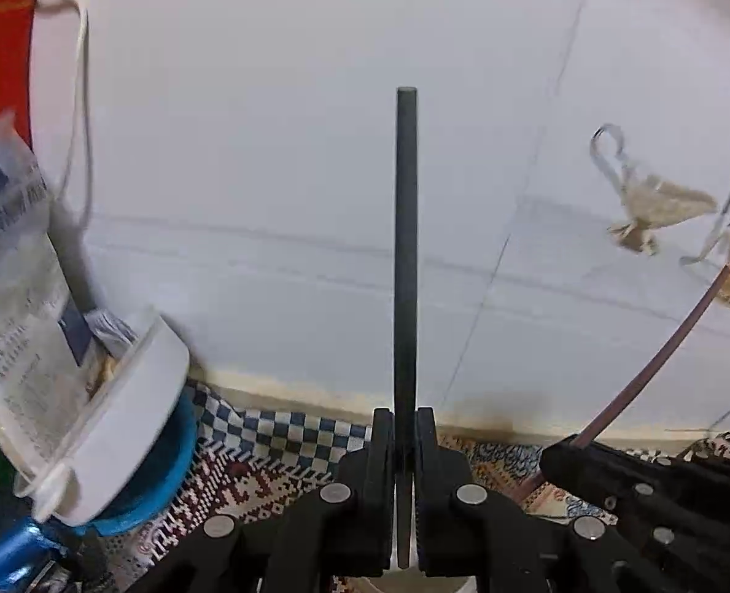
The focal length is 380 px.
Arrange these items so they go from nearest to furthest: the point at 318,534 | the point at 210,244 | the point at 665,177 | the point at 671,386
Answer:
1. the point at 318,534
2. the point at 665,177
3. the point at 210,244
4. the point at 671,386

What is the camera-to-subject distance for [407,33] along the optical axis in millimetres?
177

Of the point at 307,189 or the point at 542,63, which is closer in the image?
the point at 542,63

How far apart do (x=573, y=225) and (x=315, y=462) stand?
0.303 metres

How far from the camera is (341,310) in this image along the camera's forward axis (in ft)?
0.975

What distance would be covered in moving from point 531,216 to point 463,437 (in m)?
0.228

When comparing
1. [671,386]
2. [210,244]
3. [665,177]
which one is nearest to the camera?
[665,177]

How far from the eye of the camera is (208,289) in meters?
0.299

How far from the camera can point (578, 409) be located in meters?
0.335

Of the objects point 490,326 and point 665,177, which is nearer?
point 665,177

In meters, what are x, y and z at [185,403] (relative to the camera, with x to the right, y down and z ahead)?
(-0.163, 0.091, 0.302)

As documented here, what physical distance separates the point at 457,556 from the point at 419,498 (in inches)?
0.72

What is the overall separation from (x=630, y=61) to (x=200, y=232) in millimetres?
323

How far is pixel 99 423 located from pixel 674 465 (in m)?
0.279

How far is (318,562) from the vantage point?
2.18 inches

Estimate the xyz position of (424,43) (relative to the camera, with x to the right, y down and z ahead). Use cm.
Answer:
(3.0, -14.6, 18.0)

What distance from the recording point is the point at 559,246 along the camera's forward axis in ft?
0.791

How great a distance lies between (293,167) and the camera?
234 mm

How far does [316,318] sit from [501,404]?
7.74 inches

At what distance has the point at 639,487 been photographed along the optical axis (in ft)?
0.290

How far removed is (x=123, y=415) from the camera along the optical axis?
178mm

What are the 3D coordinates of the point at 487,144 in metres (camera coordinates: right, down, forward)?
(0.073, -0.095, 0.210)

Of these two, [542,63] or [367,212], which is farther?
[367,212]
